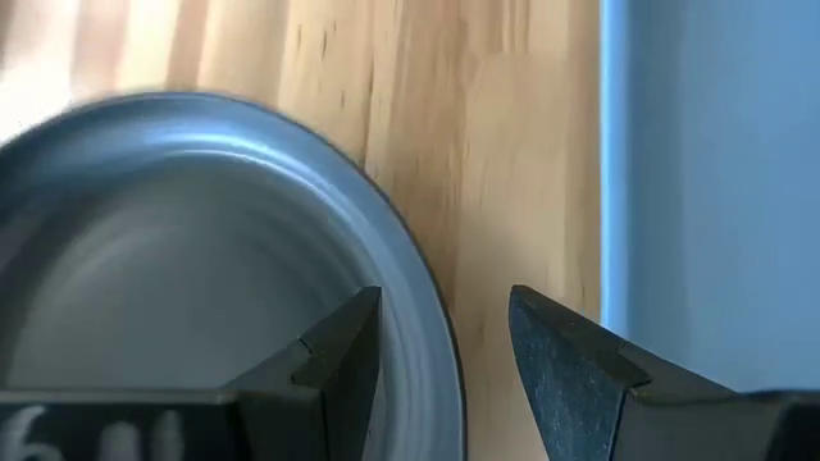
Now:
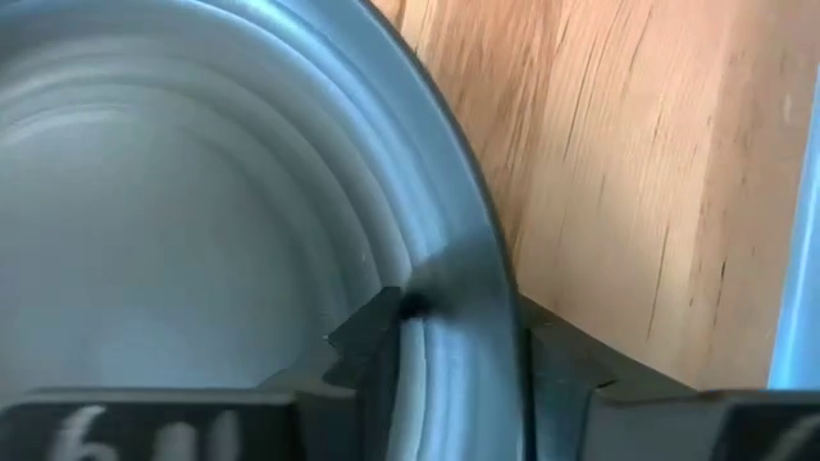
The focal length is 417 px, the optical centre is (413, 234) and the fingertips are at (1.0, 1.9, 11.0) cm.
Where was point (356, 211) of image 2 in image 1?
[346, 267]
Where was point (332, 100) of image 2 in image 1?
[323, 201]
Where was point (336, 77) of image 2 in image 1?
[323, 188]
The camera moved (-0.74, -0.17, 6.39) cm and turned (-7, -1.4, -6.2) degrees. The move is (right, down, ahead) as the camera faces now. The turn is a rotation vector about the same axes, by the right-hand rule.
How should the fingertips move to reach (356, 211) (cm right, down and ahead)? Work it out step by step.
Same point in image 1: (346, 267)
Lens distortion: small
With the camera's turn undone = (346, 267) rotated by (7, 1.4, 6.2) degrees = (356, 209)
Parallax in y = 209 − 211 = -2 px, too small to triangulate
Depth by eye ≈ 10.6 cm
Right of the camera = (x − centre x) × depth / focal length = (356 − 413) × 10.6 / 417 = -1.4 cm
Down from the camera = (y − centre y) × depth / focal length = (211 − 234) × 10.6 / 417 = -0.6 cm
Offset = (right, down, depth) − fingertips = (-1.4, -0.6, 10.6) − (1.0, 1.9, 11.0) = (-2.4, -2.5, -0.4) cm
Is that point where the fingertips would close? no
